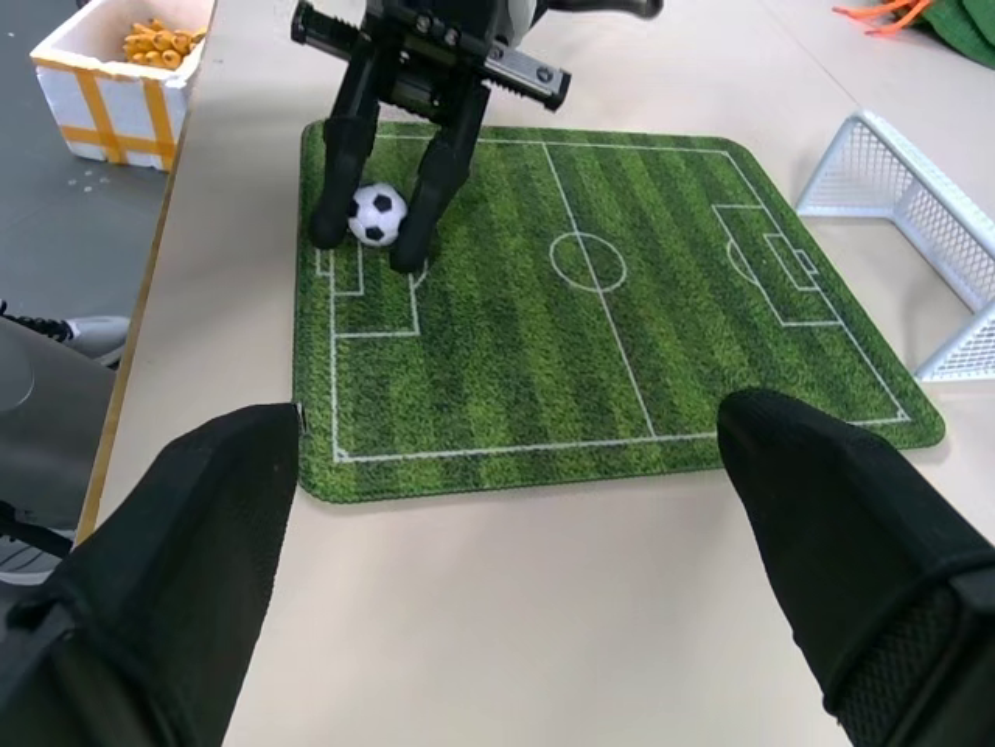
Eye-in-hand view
1. What's the soccer ball's width? Give it in centimetres. A rough figure will do. Digits only.
2
2. Depth reading at the soccer ball? Give it in centimetres. A rough figure will do. Digits only.
23
3. From the camera, how far is the white box? Give it in centimetres. A rough figure will do. Digits only.
131
